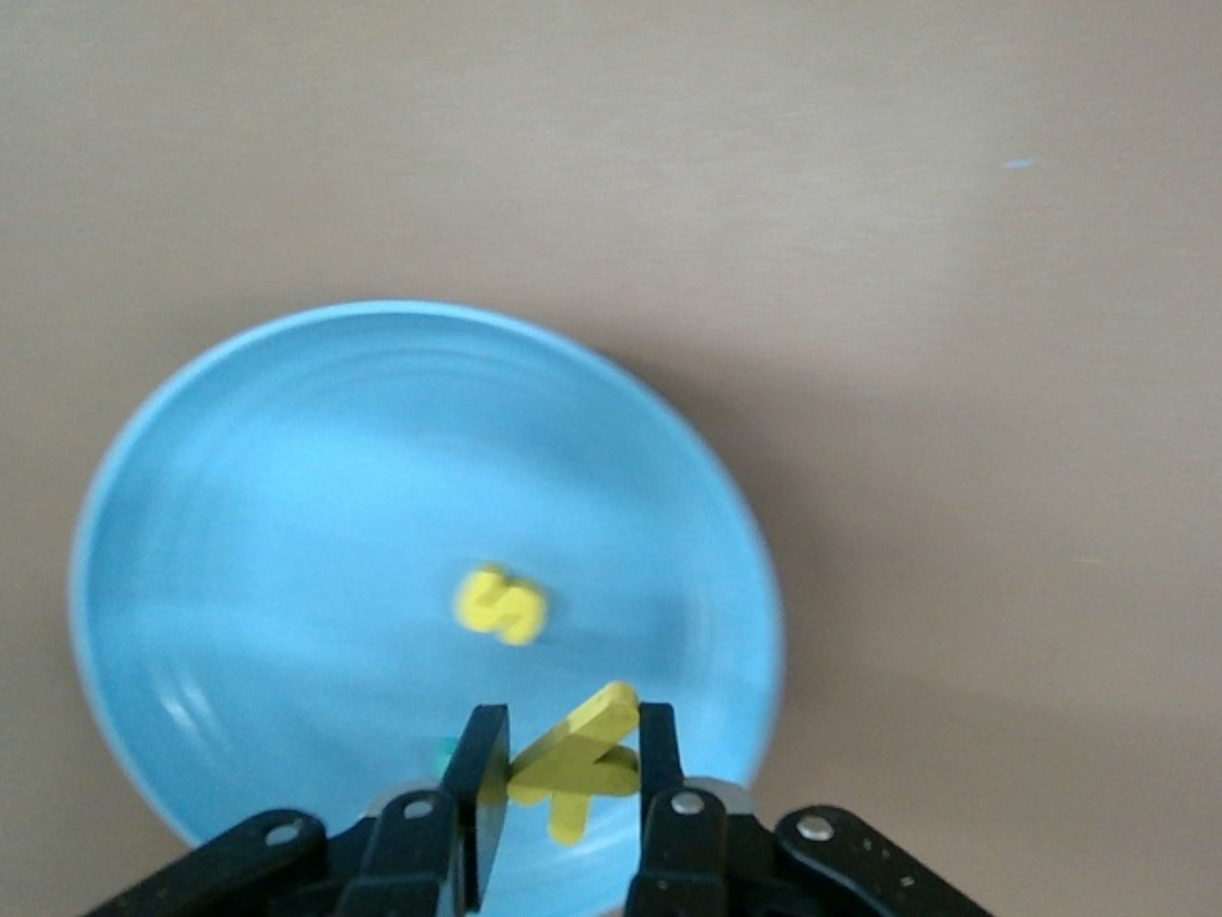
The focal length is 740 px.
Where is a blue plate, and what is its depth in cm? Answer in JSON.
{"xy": [291, 514], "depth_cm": 21.7}
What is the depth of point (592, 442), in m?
0.206
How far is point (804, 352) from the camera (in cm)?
20.8
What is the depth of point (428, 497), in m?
0.215
